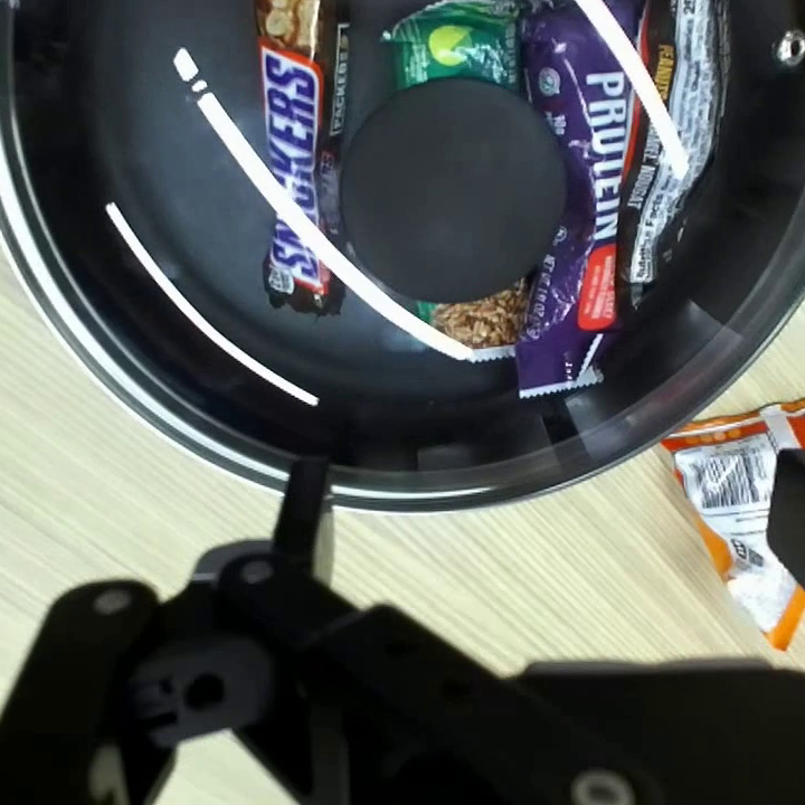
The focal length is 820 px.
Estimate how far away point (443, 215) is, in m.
0.212
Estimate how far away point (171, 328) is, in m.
0.320
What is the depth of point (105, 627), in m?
0.101
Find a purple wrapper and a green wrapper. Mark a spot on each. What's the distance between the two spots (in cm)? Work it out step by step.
Purple wrapper: pixel (583, 96), depth ~ 27.1 cm
Green wrapper: pixel (458, 40), depth ~ 26.5 cm
Offset across the image ~ 4.5 cm
Depth offset = 27.1 - 26.5 = 0.6 cm
Total distance = sqrt(offset across the image**2 + depth offset**2) = sqrt(4.5**2 + 0.6**2) = 4.5 cm
